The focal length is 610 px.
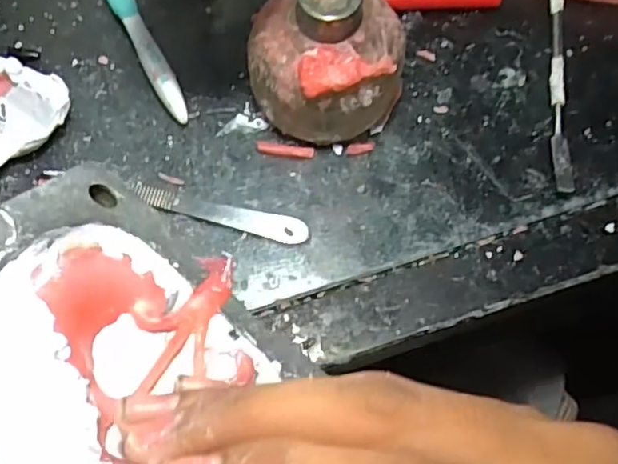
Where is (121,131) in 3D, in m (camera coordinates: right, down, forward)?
(-0.100, -0.054, 0.320)

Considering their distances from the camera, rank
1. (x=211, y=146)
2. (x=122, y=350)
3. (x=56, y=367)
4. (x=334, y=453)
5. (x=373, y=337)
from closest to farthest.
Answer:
(x=334, y=453) < (x=56, y=367) < (x=122, y=350) < (x=373, y=337) < (x=211, y=146)

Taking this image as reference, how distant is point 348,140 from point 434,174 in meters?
0.05

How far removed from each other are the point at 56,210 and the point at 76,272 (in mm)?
27

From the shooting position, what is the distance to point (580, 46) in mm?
350

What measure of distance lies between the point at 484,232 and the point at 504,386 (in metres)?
0.19

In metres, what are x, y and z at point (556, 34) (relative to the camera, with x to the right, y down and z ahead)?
(0.132, -0.105, 0.339)

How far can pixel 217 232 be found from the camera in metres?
0.30

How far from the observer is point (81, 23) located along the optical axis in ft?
1.13

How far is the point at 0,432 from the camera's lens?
0.14 meters

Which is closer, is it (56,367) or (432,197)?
(56,367)

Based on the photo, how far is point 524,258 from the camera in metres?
0.30

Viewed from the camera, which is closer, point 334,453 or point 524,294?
point 334,453

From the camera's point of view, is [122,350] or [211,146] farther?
[211,146]

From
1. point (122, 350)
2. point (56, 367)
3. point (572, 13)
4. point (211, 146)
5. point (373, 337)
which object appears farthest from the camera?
point (572, 13)

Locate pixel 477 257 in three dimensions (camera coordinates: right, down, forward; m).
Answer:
(0.082, 0.013, 0.303)

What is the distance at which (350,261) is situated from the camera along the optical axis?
0.30 m

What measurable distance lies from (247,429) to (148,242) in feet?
0.31

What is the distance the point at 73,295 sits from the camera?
16.9 centimetres

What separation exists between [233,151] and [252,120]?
0.069 ft

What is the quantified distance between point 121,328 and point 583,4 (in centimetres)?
31.4

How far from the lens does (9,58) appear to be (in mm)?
302

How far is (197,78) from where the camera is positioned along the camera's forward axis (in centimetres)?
33.3
